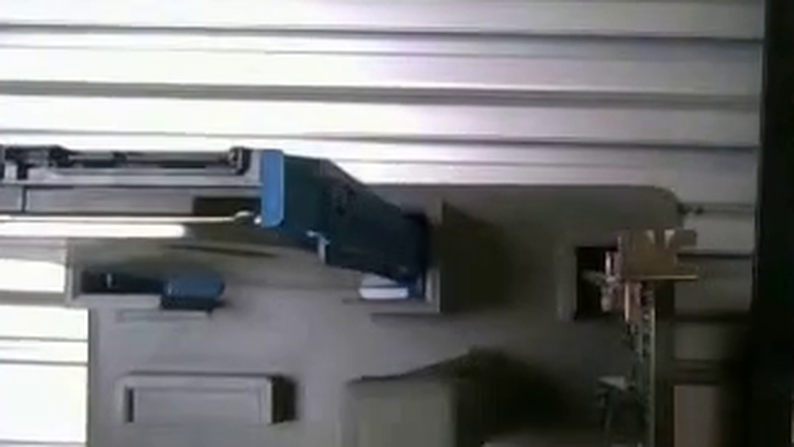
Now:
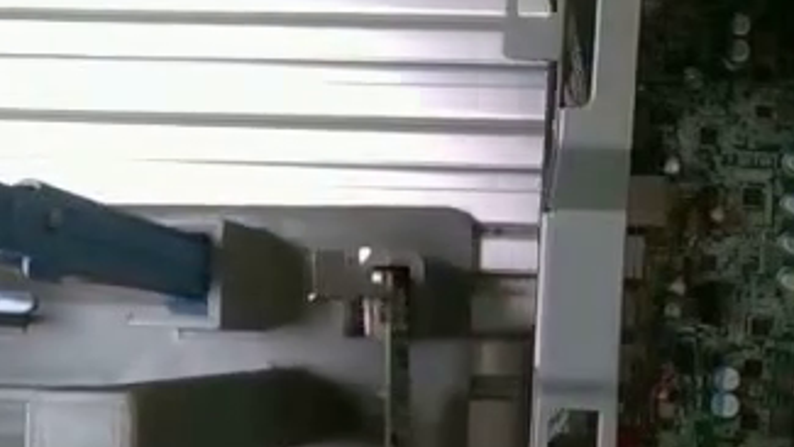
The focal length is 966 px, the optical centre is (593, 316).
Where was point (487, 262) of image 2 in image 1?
[699, 243]
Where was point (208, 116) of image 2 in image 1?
[399, 91]
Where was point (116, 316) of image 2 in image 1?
[308, 300]
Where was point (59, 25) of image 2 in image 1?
out of view
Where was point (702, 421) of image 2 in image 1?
out of view
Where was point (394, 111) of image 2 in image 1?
[594, 86]
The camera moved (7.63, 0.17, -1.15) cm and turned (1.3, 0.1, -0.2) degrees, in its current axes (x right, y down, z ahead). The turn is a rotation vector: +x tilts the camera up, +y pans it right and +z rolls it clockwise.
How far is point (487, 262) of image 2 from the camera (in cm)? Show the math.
In image 1: (699, 243)
Lens distortion: small
Corrected for the turn = (699, 243) rotated by (-1.3, -0.1, 0.2) degrees = (697, 265)
Parallax in x = 697 - 487 = 210 px
Pixels from centre = 697 - 593 = 104 px
Depth = (focal length * move right - pixels from centre * move ahead) / parallax = (966 * 7.63 - 104 * (-1.15)) / 210 = (7370.58 - (-119.6)) / 210 = 7490.18 / 210 = 35.7 cm
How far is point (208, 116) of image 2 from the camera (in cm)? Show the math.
In image 1: (399, 91)
Lens distortion: small
Corrected for the turn = (399, 91) rotated by (-1.3, -0.1, 0.2) degrees = (399, 113)
Parallax in x = 399 - 208 = 191 px
Pixels from centre = 399 - 593 = -194 px
Depth = (focal length * move right - pixels from centre * move ahead) / parallax = (966 * 7.63 - (-194) * (-1.15)) / 191 = (7370.58 - 223.1) / 191 = 7147.48 / 191 = 37.4 cm
